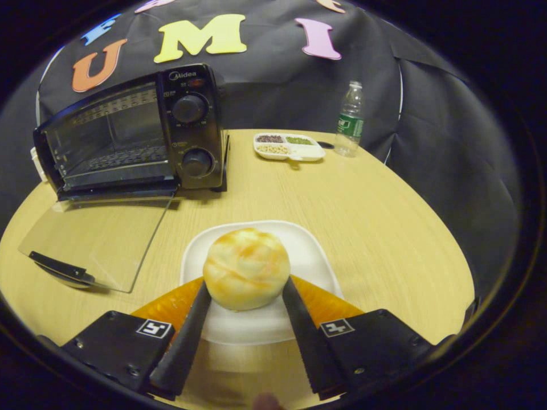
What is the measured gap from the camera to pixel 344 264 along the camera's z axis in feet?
0.562

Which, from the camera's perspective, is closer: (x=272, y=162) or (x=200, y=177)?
(x=200, y=177)

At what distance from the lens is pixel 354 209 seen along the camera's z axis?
0.246 m

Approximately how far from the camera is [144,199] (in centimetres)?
21.8

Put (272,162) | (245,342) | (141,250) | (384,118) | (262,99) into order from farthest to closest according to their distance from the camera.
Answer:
(384,118)
(262,99)
(272,162)
(141,250)
(245,342)

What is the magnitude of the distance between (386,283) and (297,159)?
0.888ft

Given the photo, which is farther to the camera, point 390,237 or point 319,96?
point 319,96

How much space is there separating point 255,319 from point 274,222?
0.120m

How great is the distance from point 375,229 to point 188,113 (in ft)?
0.905

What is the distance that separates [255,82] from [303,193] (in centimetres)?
55.7

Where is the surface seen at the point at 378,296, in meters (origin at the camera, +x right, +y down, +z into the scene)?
(0.110, 0.101, 0.138)

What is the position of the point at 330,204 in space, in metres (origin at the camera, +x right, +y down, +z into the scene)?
(0.081, -0.002, 0.251)

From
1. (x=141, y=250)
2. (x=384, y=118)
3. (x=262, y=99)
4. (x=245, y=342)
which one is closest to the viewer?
(x=245, y=342)

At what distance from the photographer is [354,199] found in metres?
0.264

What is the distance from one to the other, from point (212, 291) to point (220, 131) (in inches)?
7.50

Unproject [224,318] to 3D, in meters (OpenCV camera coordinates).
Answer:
(-0.035, 0.101, 0.114)

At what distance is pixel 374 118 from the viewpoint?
2.146 feet

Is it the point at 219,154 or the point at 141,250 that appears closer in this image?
the point at 141,250

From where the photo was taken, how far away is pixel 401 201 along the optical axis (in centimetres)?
27.5

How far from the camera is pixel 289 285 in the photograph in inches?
4.95

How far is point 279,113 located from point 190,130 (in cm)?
53.9

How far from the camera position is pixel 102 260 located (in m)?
0.131

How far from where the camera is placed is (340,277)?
6.25 inches
